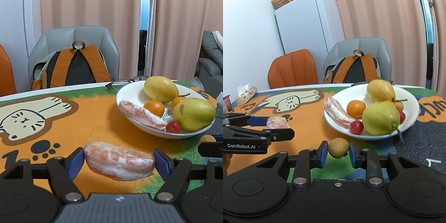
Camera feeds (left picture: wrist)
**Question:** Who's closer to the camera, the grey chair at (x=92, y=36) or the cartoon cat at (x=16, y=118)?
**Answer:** The cartoon cat

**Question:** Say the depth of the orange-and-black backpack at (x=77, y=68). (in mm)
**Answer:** Around 657 mm

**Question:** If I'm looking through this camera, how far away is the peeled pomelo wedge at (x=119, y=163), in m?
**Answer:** Around 0.127 m

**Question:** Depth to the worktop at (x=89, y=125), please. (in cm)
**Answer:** Around 29.9 cm

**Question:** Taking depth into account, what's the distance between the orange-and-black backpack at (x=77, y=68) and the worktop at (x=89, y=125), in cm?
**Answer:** Around 43.2 cm

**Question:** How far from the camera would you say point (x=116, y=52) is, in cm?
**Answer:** Around 72.2 cm

